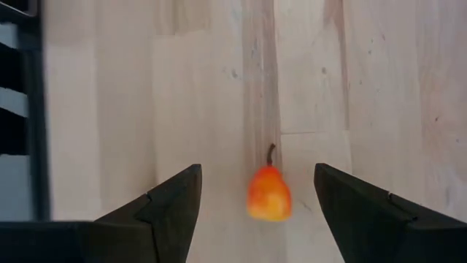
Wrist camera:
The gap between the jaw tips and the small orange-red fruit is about 0.038 meters.
